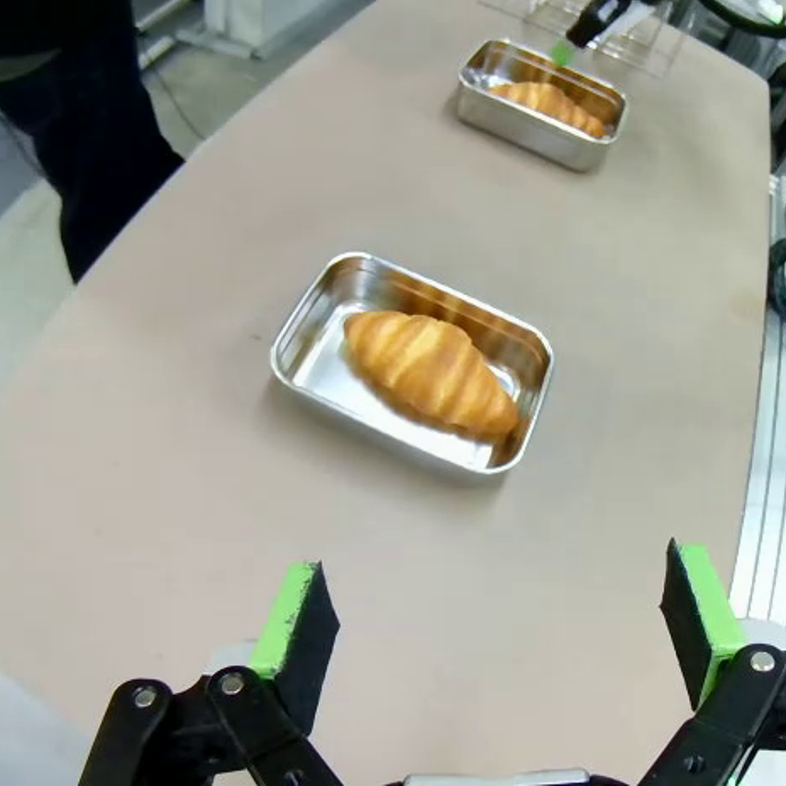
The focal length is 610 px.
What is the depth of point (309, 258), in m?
0.503
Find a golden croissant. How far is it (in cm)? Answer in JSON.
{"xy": [419, 358], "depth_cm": 43.7}
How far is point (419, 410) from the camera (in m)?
0.458
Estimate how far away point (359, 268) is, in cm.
45.6
